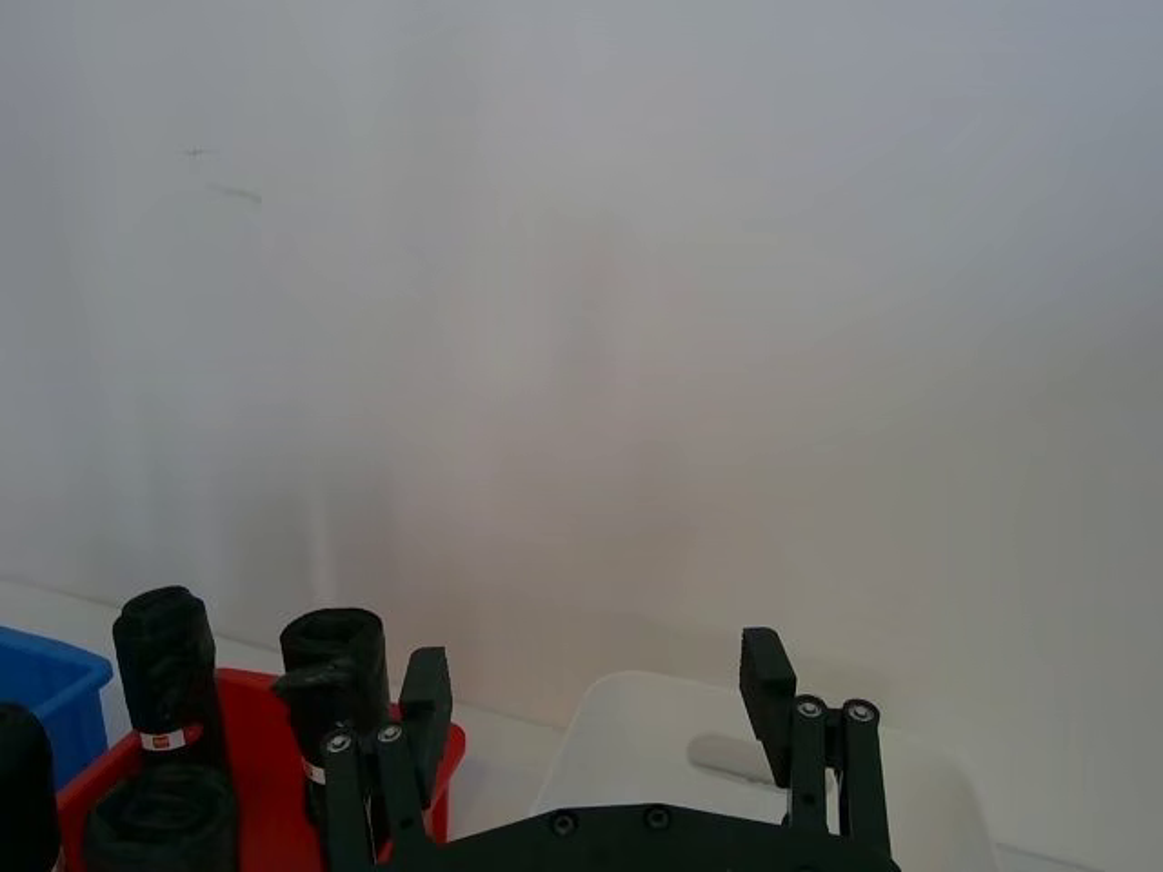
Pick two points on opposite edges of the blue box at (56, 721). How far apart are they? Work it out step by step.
Real size ≈ 8.3 cm
Edges: (56, 642), (56, 782)
Size in pixels = 782 - 642 = 140 px
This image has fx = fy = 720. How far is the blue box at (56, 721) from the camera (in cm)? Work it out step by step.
Distance = focal length · real size / size in pixels = 720 · 8.3 / 140 = 42.7 cm
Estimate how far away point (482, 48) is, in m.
0.381
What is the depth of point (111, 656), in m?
0.561
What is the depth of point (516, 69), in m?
0.380
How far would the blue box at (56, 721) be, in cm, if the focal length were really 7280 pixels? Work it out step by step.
Distance = focal length · real size / size in pixels = 7280 · 8.3 / 140 = 431.6 cm
